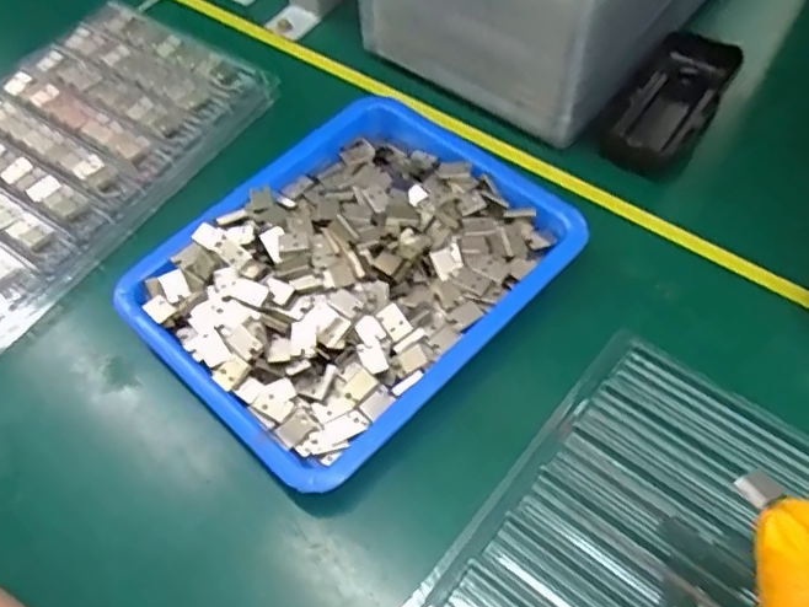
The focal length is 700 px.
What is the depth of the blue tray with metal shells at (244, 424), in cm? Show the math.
Opposite edges: (213, 413), (481, 148)
Physical size ≈ 20.8 cm
Apparent size = √((481 − 213)² + (413 − 148)²) = 377 px
Depth = focal length × physical size / apparent size = 700 × 20.8 / 377 = 38.6 cm
